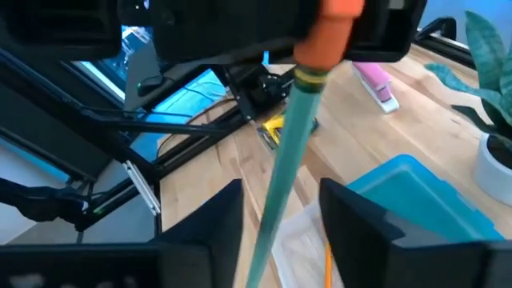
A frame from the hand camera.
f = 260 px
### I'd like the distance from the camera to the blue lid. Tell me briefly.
Approximately 16.6 inches.

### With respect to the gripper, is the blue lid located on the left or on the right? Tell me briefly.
Hmm, right.

